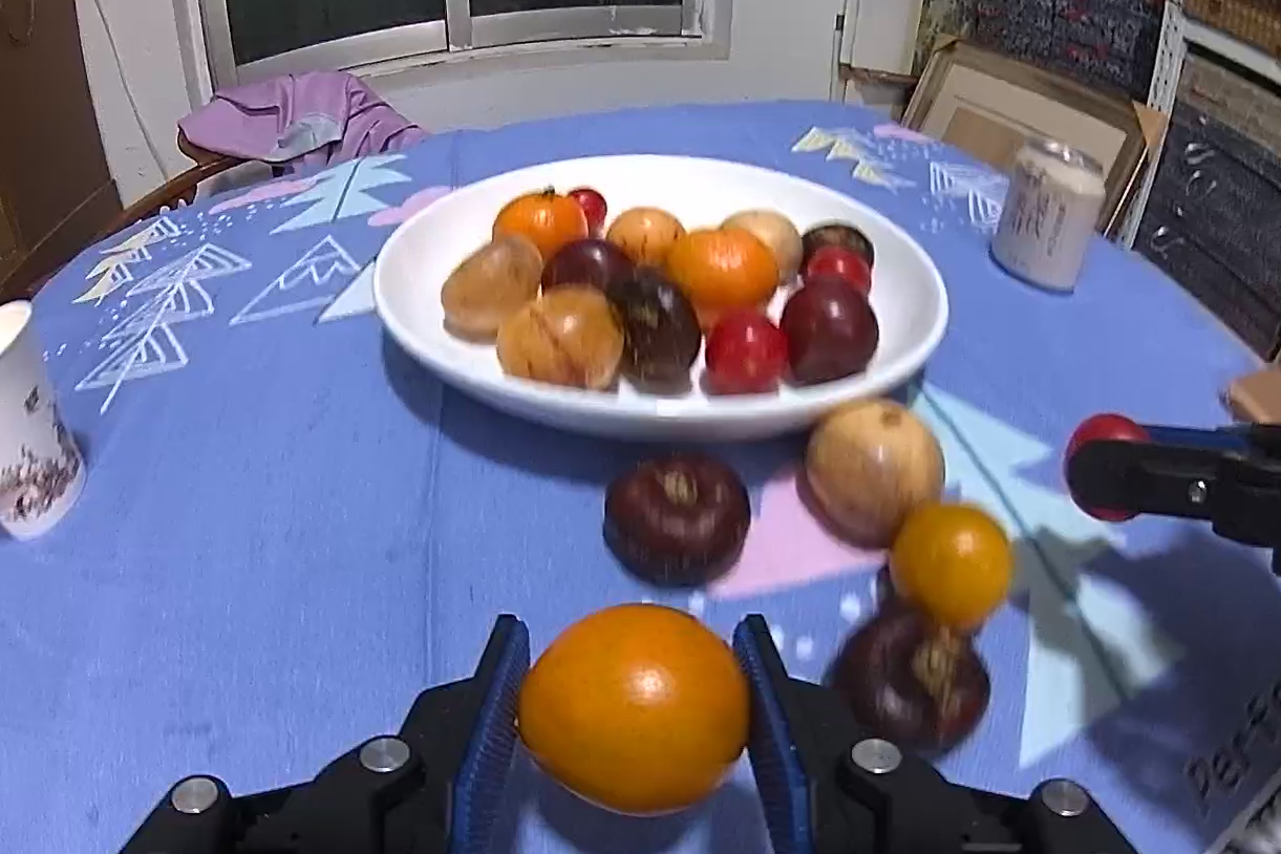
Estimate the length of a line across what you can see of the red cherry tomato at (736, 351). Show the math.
Real span ≈ 2.9 cm
Edge pixels: (706, 351), (787, 351)
Apparent span = 787 − 706 = 81 px
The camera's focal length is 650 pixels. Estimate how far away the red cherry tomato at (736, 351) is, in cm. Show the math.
Depth = focal length × real span ÷ apparent span = 650 × 2.9 ÷ 81 = 23.3 cm
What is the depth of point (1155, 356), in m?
0.293
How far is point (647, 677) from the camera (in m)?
0.093
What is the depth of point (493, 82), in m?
1.159
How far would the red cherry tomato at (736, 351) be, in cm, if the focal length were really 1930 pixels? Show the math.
Depth = focal length × real span ÷ apparent span = 1930 × 2.9 ÷ 81 = 69.1 cm
